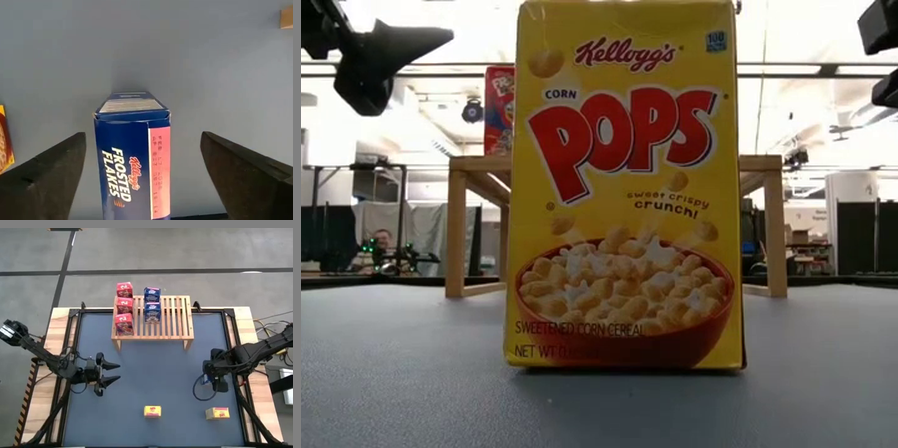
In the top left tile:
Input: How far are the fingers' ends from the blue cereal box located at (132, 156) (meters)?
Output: 0.012 meters.
